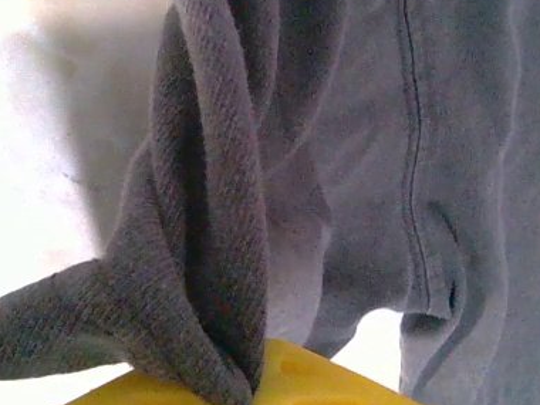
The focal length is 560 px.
Prompt: distance from camera to the spot at pixel (255, 361)? No need to be exact.
Response: 0.08 meters

Prompt: Need depth of the spot at pixel (209, 387) from the camera. No need to be exact.
Response: 0.07 meters

Prompt: What distance separates the spot at pixel (255, 361) from the spot at pixel (209, 387)? No need to be exact.
Response: 0.01 meters

Prompt: I'd like the distance from the camera to the spot at pixel (85, 9). No need to be exact.
Response: 0.14 meters

Prompt: From where this photo was taken, how far away is the spot at pixel (100, 398)? No need to be exact.
Response: 0.07 meters

Prompt: What's the distance from my viewpoint to the spot at pixel (147, 58)? No need to be exact.
Response: 0.15 meters

